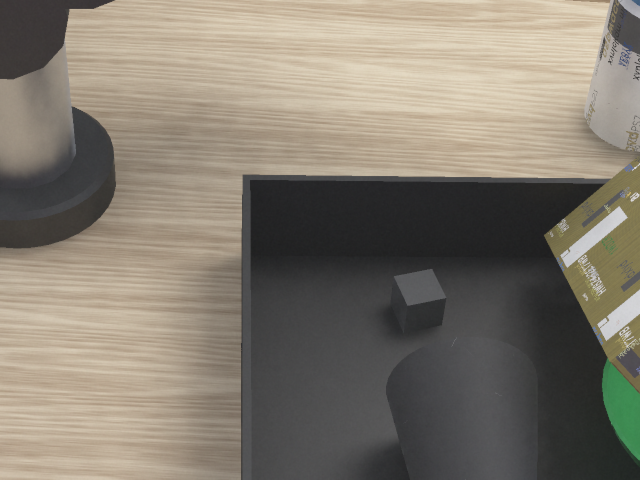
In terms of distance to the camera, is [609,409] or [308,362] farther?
[308,362]

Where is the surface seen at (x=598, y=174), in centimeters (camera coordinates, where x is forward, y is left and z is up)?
(105.9, -21.0, 4.9)

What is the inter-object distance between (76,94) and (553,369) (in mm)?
433

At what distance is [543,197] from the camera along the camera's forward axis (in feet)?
3.110

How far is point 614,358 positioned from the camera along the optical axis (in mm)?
733

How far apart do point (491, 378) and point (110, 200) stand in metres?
0.339

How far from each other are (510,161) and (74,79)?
0.347 meters

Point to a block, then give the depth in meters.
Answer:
(418, 300), 0.919 meters

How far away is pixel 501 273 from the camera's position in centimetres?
97.7

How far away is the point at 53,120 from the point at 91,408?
0.199 metres

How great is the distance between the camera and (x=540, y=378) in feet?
2.994

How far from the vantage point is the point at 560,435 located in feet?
2.890

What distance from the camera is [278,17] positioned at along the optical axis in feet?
3.863

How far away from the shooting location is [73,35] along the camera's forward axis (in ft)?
3.761

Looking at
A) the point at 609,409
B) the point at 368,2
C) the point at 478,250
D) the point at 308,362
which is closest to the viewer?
the point at 609,409

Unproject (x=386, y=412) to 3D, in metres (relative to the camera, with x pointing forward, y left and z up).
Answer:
(0.887, -0.042, -0.109)

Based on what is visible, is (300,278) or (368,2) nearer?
(300,278)

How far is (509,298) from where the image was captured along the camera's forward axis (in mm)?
961
